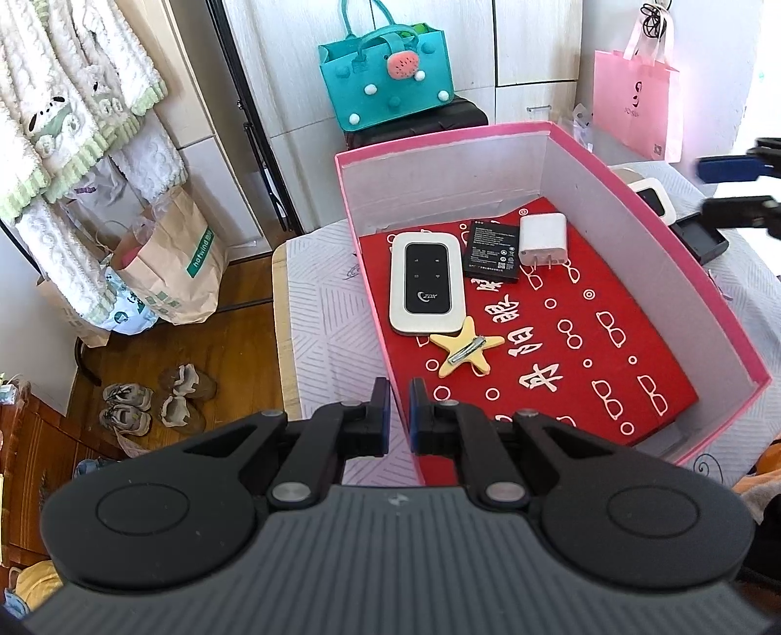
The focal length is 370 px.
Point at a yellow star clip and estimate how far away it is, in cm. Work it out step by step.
Position in the image: (467, 347)
Endpoints: (441, 348), (504, 342)
Apparent size = √((504 − 441)² + (348 − 342)²) = 63 px
Physical size ≈ 4.7 cm
Distance from the camera = focal length × physical size / apparent size = 370 × 4.7 / 63 = 27.6 cm
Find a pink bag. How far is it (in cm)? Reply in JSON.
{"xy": [638, 104], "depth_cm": 70.2}
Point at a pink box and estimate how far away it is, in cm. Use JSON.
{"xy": [489, 170], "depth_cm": 31.5}
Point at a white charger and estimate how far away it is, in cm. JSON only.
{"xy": [543, 232], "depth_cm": 28.7}
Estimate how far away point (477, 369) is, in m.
0.251
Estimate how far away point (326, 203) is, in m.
1.140
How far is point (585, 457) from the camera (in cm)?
7.1
